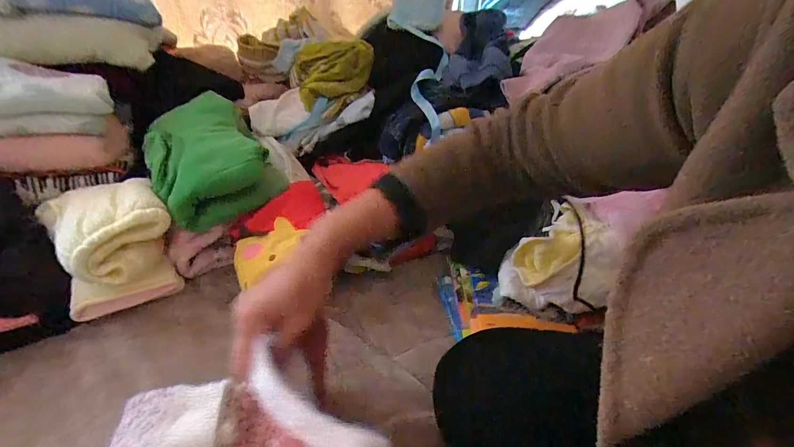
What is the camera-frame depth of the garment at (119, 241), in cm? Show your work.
Edges: (94, 185), (133, 307)
Actual size across the line of sight: about 17.5 cm
Apparent size = sqrt((133 - 94)^2 + (307 - 185)^2) = 128 px
Focal length: about 360 px
Depth = focal length * actual size / apparent size = 360 * 17.5 / 128 = 49.2 cm
